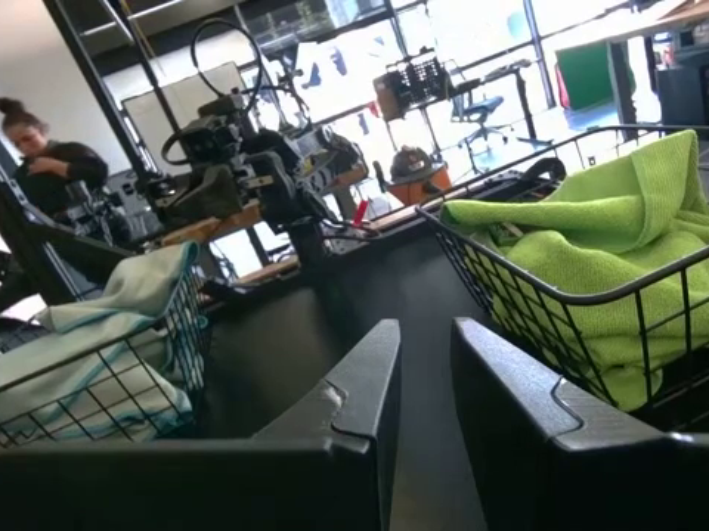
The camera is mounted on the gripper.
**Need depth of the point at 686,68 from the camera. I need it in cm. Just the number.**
310.0

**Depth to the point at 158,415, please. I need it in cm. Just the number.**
47.9

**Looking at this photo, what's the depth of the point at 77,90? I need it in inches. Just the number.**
150.7

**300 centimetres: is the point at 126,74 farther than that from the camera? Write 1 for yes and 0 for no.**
1

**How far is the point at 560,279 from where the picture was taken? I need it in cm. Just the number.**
29.3

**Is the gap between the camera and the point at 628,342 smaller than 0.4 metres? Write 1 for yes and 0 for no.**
1

